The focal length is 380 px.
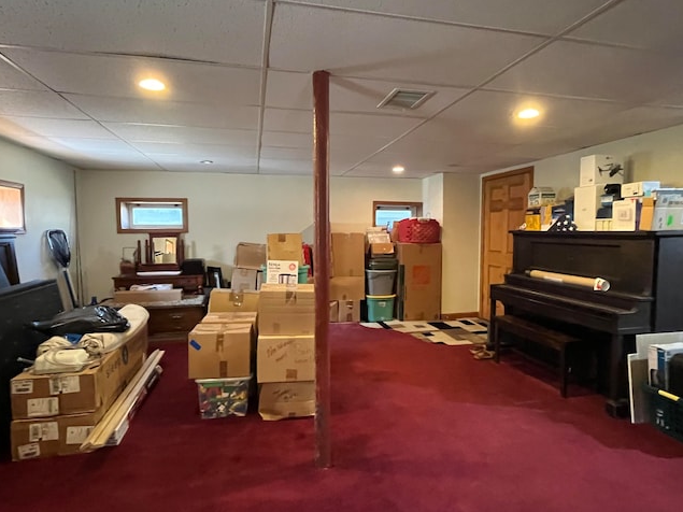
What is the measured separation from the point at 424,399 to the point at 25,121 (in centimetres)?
369

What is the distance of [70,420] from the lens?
2183 millimetres

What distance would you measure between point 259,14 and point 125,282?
4.34m

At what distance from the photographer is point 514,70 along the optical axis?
77.6 inches

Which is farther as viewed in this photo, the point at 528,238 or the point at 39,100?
the point at 528,238

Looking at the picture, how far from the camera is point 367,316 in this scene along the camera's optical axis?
5.46 metres

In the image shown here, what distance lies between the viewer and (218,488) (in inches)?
74.6

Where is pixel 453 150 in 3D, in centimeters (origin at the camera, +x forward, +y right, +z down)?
(388, 113, -107)

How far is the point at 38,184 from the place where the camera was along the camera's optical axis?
4132mm

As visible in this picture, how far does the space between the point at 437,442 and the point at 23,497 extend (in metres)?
2.16

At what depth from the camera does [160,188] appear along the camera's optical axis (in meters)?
5.43

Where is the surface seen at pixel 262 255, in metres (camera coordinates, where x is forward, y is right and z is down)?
(5.41, -1.11, -0.01)

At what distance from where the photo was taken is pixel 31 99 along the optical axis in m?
2.41

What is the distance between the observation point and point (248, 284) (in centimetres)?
528

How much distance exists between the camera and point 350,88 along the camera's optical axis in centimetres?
224

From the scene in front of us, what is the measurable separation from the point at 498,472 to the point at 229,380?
5.67 feet

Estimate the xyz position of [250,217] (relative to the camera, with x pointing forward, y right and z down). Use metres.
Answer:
(5.71, -1.37, -0.57)

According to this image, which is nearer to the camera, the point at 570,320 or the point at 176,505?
the point at 176,505

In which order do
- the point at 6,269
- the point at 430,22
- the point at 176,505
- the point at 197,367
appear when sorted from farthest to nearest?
the point at 6,269 > the point at 197,367 > the point at 176,505 > the point at 430,22

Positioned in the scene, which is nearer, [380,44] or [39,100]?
[380,44]

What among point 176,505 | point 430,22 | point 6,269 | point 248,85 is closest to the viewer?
point 430,22

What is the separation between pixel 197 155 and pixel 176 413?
9.07 ft

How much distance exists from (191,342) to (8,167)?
276 cm
